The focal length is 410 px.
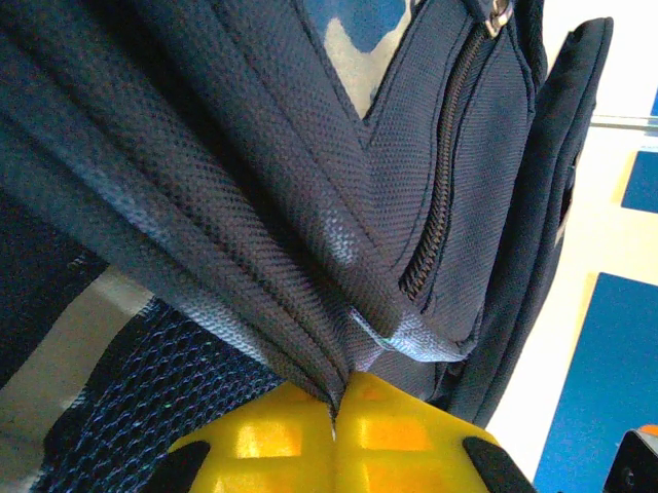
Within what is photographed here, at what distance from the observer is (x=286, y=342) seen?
0.258 feet

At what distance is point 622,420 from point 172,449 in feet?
2.452

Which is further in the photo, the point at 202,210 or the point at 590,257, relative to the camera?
the point at 590,257

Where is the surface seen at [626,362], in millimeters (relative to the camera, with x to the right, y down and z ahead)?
(453, 177, 610)

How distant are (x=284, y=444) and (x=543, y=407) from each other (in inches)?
28.43

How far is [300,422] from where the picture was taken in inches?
2.77

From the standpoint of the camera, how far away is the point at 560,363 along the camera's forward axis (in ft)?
2.141

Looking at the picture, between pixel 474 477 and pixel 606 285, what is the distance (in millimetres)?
722

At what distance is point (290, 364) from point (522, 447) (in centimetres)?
73.3

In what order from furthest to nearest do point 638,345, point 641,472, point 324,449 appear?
point 638,345, point 641,472, point 324,449

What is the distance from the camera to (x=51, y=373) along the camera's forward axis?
0.084m

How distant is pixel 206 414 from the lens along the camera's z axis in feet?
0.364

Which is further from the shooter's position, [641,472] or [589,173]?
[589,173]

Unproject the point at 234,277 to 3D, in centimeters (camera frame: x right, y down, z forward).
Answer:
(-1.7, 0.6, 7.4)

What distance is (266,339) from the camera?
79 mm

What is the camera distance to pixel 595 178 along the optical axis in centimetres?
66.9

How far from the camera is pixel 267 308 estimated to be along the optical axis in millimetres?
77
